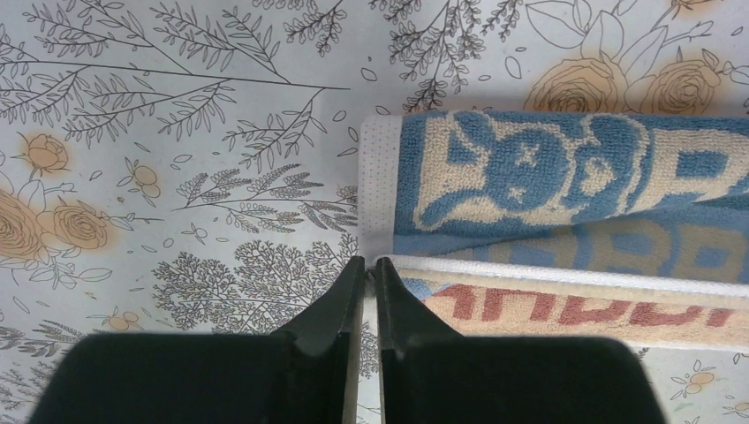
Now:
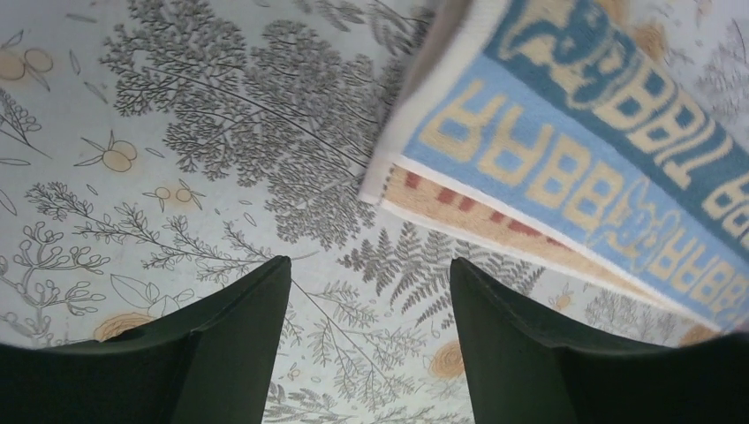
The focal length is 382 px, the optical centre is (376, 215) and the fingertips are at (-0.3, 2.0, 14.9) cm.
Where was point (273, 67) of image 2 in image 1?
[254, 274]
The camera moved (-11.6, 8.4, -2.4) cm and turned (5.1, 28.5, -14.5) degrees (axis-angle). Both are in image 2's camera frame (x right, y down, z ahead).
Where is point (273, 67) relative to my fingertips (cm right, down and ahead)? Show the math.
In image 1: (254, 274)
Lens distortion: small
Corrected for the turn = (254, 274) rotated by (-5.1, -28.5, 14.5) degrees = (-50, 263)
Shift in x = -50 - 273 = -323 px
Pixels from centre = -50 - 376 = -426 px
Depth = (focal length * move right - pixels from centre * move ahead) / shift = (382 * (-11.6) - (-426) * (-2.4)) / (-323) = (-4431.2 - 1022.4) / (-323) = -5453.6 / (-323) = 16.9 cm
Right of the camera = (x - centre x) * depth / focal length = (273 - 376) * 16.9 / 382 = -4.6 cm
Down from the camera = (y - centre y) * depth / focal length = (67 - 215) * 16.9 / 382 = -6.5 cm
Offset = (right, down, depth) - fingertips = (-4.6, -6.5, 16.9) - (-0.3, 2.0, 14.9) = (-4.3, -8.5, 2.0) cm
Is that point where the fingertips would close? no
